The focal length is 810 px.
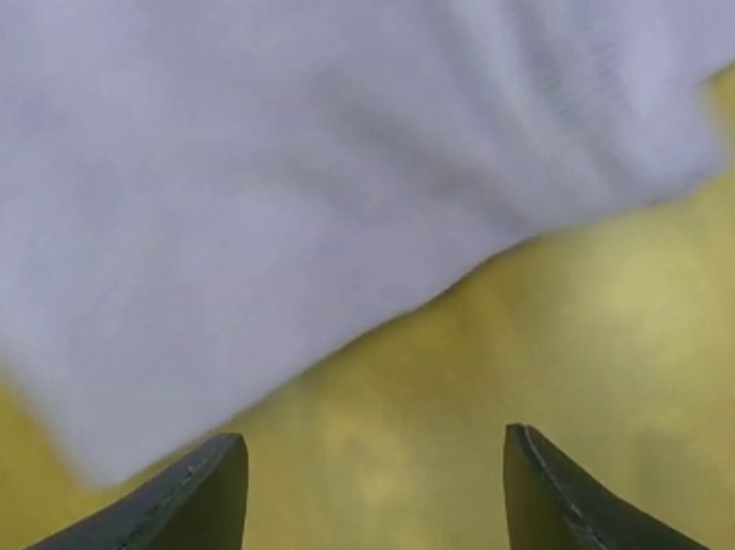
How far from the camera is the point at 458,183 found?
0.194 meters

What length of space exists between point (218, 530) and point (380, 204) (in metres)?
0.095

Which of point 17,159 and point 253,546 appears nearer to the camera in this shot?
point 17,159

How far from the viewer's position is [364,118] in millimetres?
191

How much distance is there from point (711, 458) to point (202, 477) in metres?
0.141

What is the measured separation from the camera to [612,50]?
0.602 feet

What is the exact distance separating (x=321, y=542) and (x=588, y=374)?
84 millimetres

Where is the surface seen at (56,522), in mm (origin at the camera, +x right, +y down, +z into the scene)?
(-86, 69, 223)

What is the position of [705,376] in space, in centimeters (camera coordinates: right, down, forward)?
(8.4, 2.5, 19.7)

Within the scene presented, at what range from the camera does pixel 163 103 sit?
190 mm

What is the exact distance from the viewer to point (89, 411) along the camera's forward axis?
0.206 m

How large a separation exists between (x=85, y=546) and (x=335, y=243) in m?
0.118

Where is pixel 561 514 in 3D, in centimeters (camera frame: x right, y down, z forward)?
(2.4, 3.0, 9.8)

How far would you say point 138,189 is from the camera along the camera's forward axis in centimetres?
19.4

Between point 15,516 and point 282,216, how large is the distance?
0.377ft

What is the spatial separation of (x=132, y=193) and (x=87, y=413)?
58 mm

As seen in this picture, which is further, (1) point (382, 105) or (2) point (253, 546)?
(2) point (253, 546)

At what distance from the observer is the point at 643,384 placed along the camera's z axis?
19.9cm

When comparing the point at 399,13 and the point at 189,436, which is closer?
the point at 399,13

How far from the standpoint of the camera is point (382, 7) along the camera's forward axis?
7.38 inches

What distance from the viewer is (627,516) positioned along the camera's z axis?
0.096 meters
